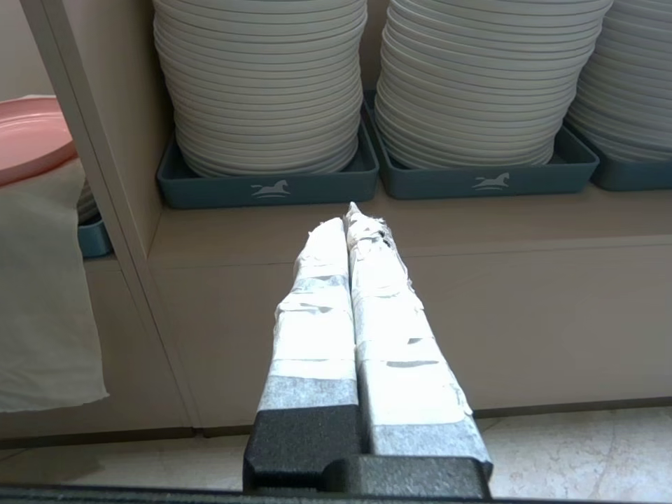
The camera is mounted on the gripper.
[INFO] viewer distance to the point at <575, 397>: 738 millimeters
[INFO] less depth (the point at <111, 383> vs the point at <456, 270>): the point at <456, 270>
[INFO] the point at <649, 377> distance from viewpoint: 726 millimeters
